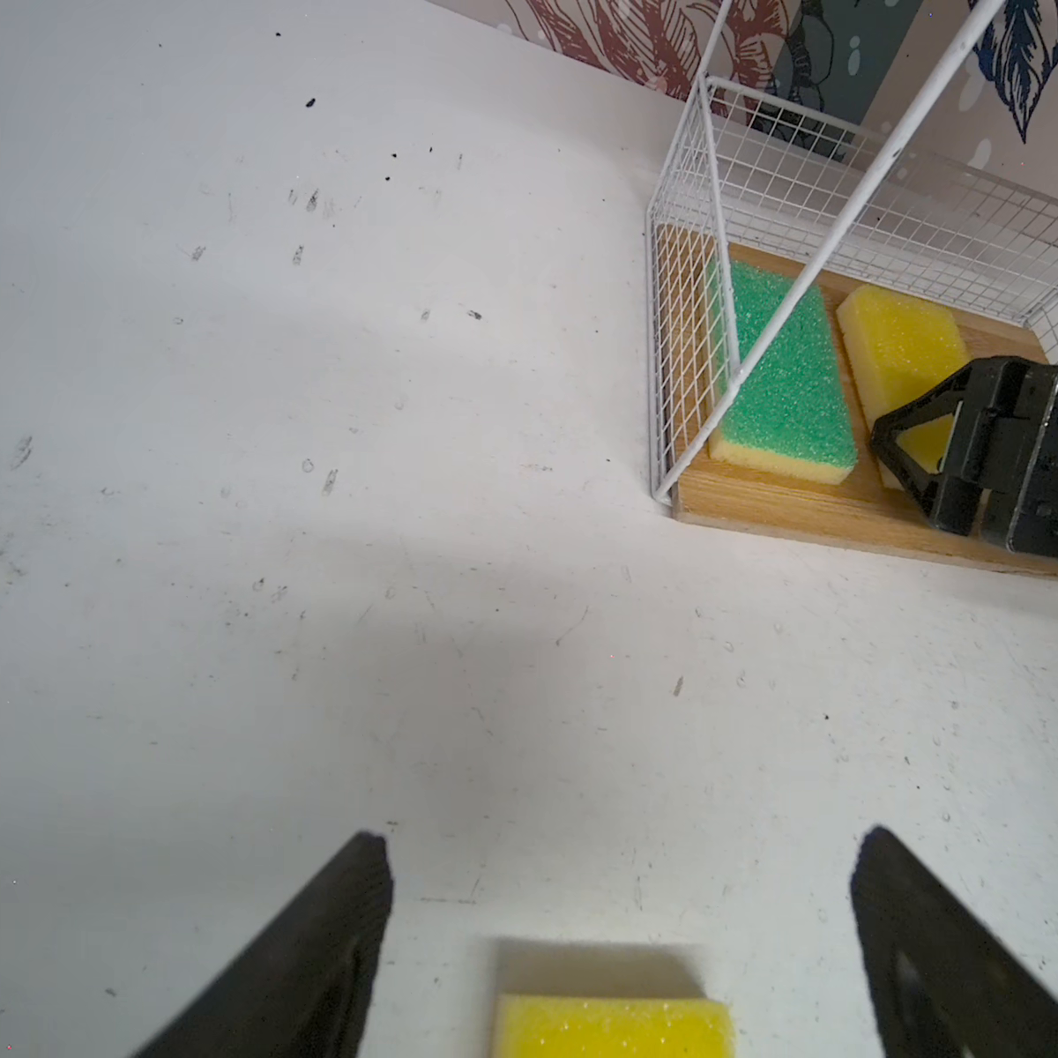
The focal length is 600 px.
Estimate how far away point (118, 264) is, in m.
0.253
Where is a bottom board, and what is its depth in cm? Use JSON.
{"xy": [865, 516], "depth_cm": 29.3}
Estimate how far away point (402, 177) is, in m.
0.326
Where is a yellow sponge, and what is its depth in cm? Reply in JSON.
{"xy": [547, 1026], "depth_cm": 16.4}
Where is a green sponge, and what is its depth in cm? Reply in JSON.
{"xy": [783, 431], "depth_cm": 27.6}
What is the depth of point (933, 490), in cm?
25.1
